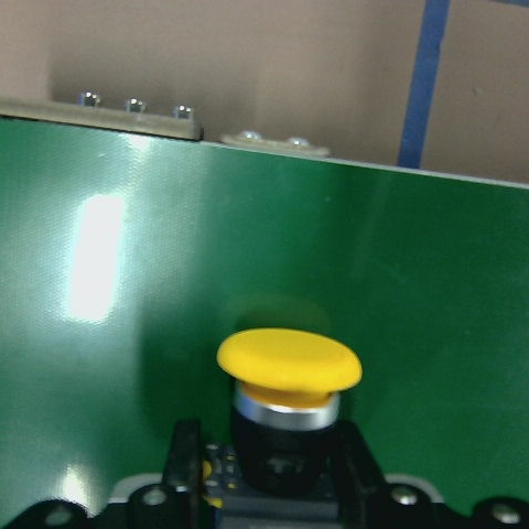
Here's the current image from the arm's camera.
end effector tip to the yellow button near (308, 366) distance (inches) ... 1.6
